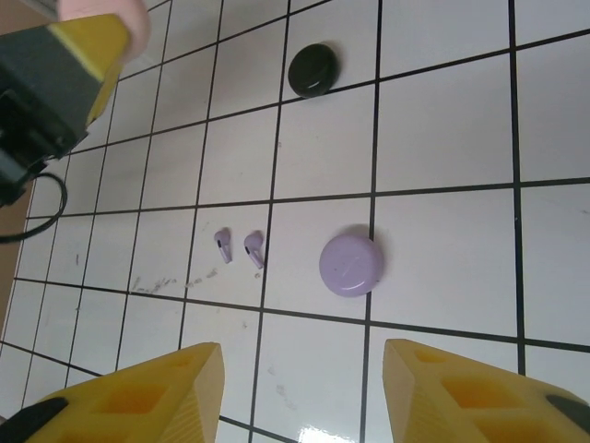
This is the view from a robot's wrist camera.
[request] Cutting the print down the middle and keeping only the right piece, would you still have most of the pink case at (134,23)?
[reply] No
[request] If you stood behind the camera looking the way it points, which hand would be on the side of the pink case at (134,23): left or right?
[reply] Left
